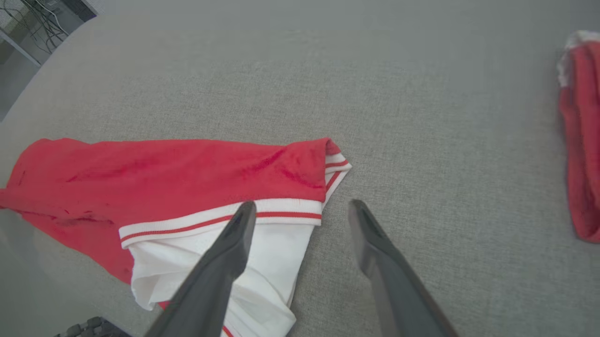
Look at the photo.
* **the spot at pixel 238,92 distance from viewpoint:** 0.235 metres
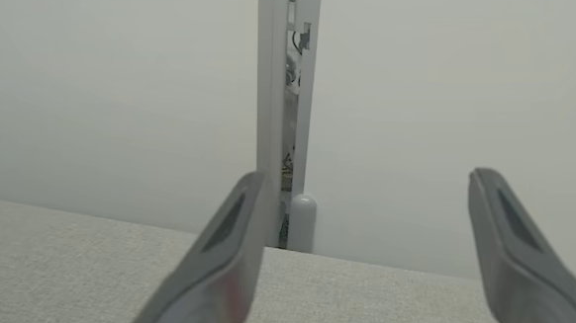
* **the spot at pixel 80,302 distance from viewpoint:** 0.390 metres
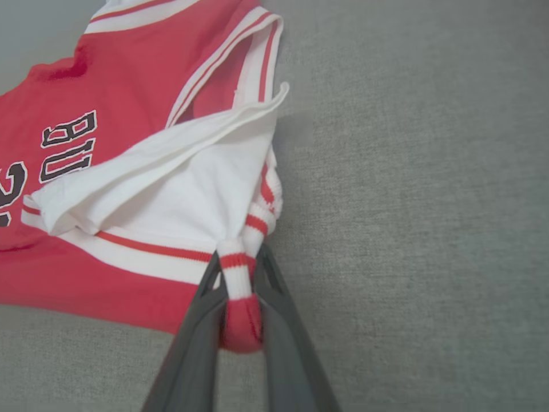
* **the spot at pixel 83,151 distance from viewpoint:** 0.181 metres
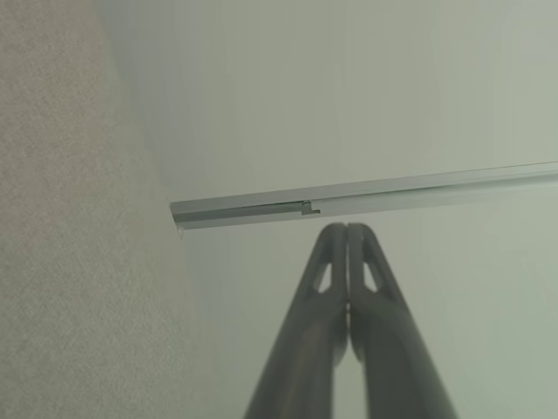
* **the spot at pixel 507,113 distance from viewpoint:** 0.638 metres
